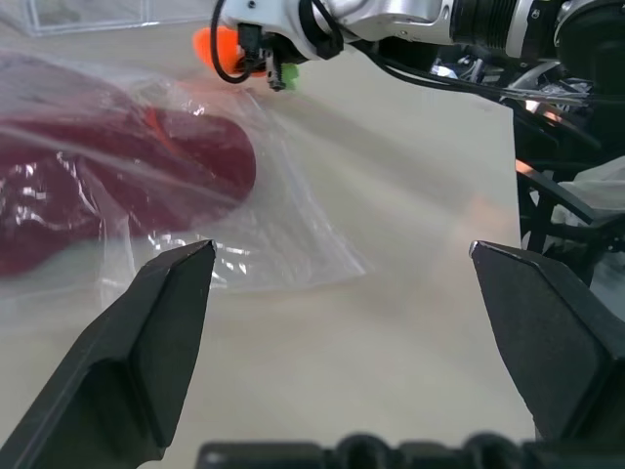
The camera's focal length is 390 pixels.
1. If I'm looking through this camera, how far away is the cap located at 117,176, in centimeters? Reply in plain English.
In this image, the depth of the cap located at 117,176 is roughly 19.2 centimeters.
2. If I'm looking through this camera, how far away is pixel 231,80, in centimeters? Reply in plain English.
In this image, the depth of pixel 231,80 is roughly 36.9 centimeters.
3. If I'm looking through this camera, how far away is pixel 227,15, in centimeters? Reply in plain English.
In this image, the depth of pixel 227,15 is roughly 31.1 centimeters.
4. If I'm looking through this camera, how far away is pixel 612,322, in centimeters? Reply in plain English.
In this image, the depth of pixel 612,322 is roughly 6.3 centimeters.
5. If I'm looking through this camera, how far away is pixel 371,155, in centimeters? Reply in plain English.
In this image, the depth of pixel 371,155 is roughly 38.8 centimeters.
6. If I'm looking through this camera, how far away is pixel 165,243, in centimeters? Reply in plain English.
In this image, the depth of pixel 165,243 is roughly 21.7 centimeters.
